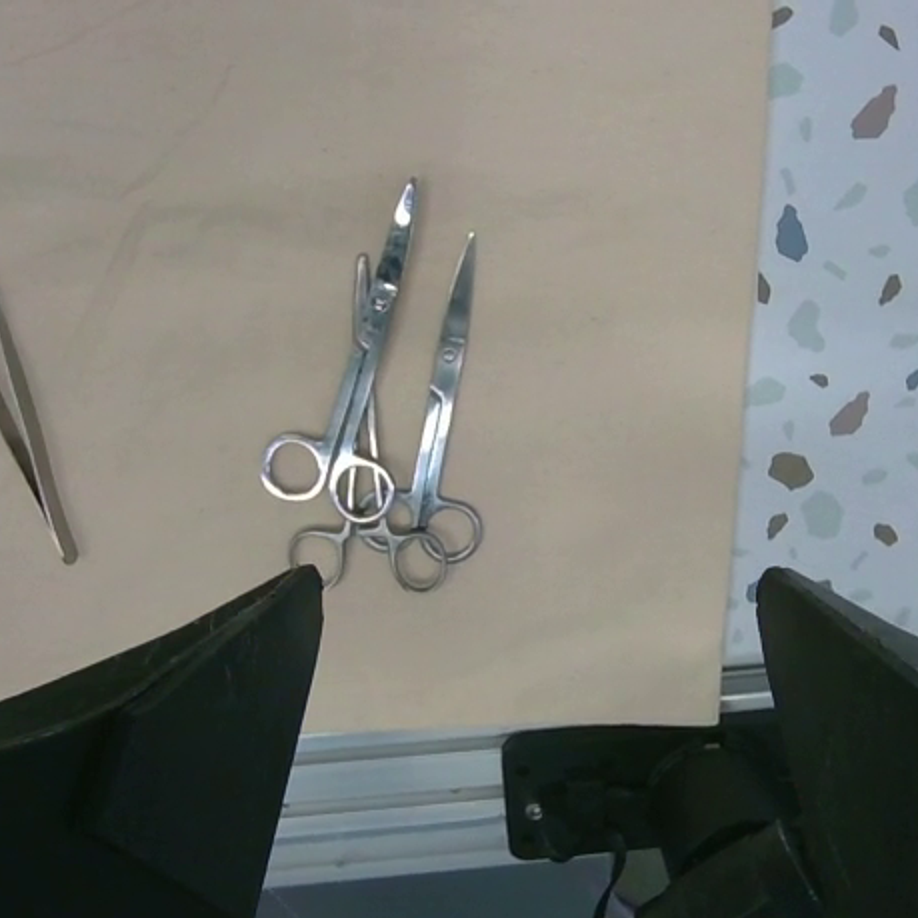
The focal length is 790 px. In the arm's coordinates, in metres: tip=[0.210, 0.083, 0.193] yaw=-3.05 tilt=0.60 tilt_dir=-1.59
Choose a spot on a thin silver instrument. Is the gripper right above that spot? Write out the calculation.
Thin silver instrument: at (21, 425)
Spot straight below the gripper: (512, 413)
Offset right in the image ≈ -0.194 m
Offset up in the image ≈ -0.001 m
Image right, in the arm's axes = (cos(yaw), sin(yaw)) = (cos(-3.05), sin(-3.05)) = (-0.996, -0.091)
Image up, in the arm's axes = (-sin(yaw), cos(yaw)) = (0.091, -0.996)
Move = offset right · image right + offset up · image up = -0.194 · (-0.996, -0.091) + (-0.001) · (0.091, -0.996) = (0.193, 0.019) m
Target = tip + move = (0.210, 0.083) + (0.193, 0.019) = (0.403, 0.102) m
Length of the move = √(0.193² + 0.019²) = 0.194 m
Lined up (within 0.02 m)? 0.194 ≥ 0.02, so no
